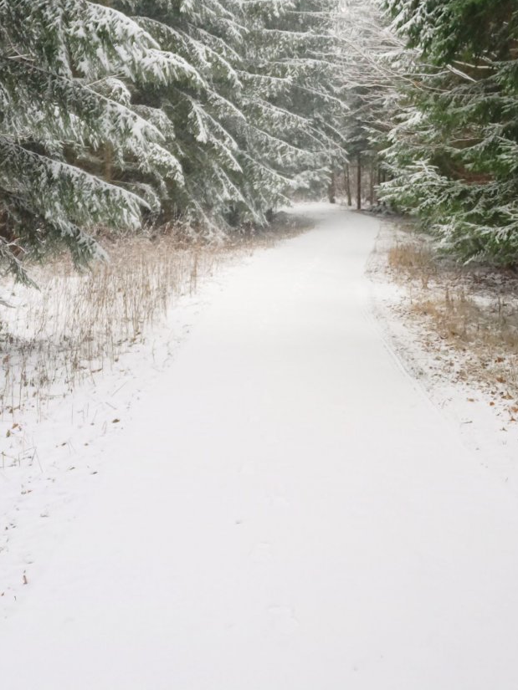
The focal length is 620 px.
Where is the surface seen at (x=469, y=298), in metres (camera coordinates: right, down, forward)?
(4.38, -1.02, 12.46)

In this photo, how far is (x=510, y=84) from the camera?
25.5ft

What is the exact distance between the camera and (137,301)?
10.8 metres

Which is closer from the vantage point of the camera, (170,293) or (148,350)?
(148,350)

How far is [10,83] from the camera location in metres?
7.16

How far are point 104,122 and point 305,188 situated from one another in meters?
21.4

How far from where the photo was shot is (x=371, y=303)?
12.4 meters

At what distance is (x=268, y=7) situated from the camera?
20.1m

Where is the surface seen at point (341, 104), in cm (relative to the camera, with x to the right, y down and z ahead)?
(385, -1112, 2739)

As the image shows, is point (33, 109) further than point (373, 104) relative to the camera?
No

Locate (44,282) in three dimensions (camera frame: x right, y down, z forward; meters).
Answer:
(-4.05, -1.28, 12.27)

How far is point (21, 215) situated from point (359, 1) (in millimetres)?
31014

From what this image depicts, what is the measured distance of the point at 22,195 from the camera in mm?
7731

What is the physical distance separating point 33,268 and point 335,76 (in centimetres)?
1898

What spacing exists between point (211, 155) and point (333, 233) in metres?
10.9

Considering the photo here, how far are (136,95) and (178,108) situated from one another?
1.11 metres

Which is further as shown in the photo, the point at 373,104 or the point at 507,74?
the point at 373,104

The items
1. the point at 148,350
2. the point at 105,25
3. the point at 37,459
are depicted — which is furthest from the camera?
the point at 148,350

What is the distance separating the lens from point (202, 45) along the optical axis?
15.0 meters

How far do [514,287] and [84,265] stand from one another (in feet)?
34.1

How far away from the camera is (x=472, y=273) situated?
52.4ft

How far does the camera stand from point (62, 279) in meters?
12.6

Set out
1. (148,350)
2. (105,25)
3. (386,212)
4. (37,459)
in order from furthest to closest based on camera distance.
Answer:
(386,212) → (148,350) → (105,25) → (37,459)
